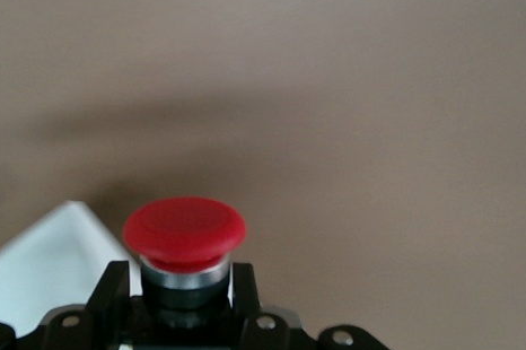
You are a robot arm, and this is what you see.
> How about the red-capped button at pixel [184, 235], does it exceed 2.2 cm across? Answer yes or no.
Yes.
